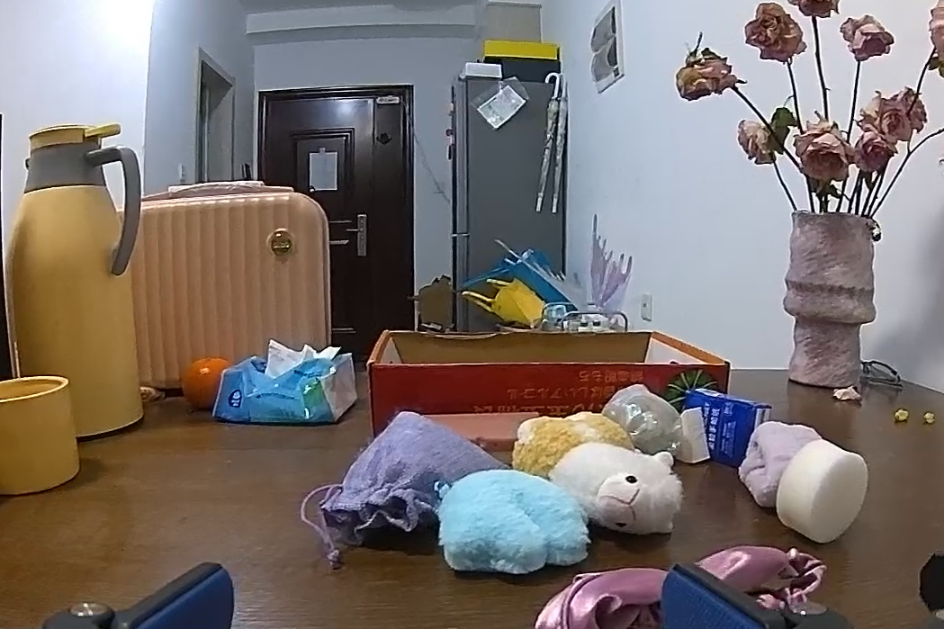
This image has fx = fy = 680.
toward the blue plush, the camera-relative depth direction for the open red cardboard box at pixel (x=542, y=370): closer
In the image, the purple drawstring pouch is, relative to the white-and-yellow sheep toy, on the left.
With the white-and-yellow sheep toy as reference, camera depth of the open red cardboard box at pixel (x=542, y=370): farther.
Sliding the open red cardboard box at pixel (x=542, y=370) over to the purple drawstring pouch would move it in the image in this vertical direction: down.
